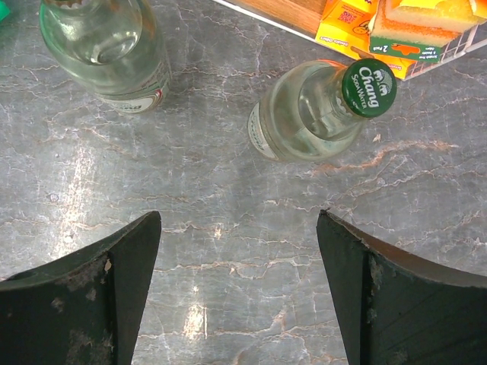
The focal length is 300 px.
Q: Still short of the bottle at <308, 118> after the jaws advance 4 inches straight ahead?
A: no
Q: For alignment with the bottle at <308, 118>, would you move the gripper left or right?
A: I'd say right.
